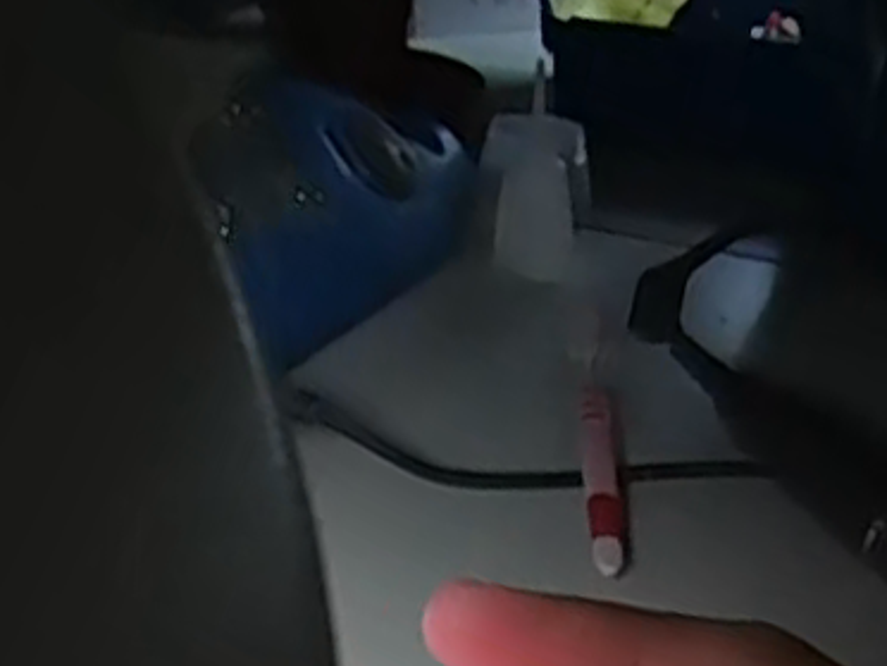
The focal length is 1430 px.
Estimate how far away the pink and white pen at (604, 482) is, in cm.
46.0
